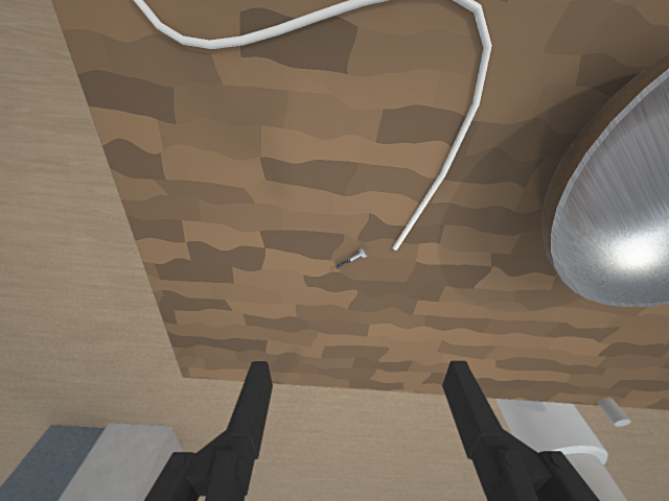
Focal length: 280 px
Compute the distance from the fingertips to the cap. [millimeters] A rough figure will do. Leave out the unit.
340

How far to the left or right of where the gripper is pointing is the spot at <580, 161>? [millimeters] A rough figure will do. Leave out the unit. Count right as positive.
98

my fingertips and the bolt, less than 40 mm apart?
nope

Measure the sideways offset of the spot at <164, 4> from the jaws. [millimeters] A rough figure will do. Leave out the unit. Positive means right.
-89

Does the spot at <432, 152> lie closer than 200 mm to the tips of the claw?
yep

how far in front of the tool tip is the spot at <580, 161>, along the approach
[millimeters] A rough figure will do. Leave out the unit.
46

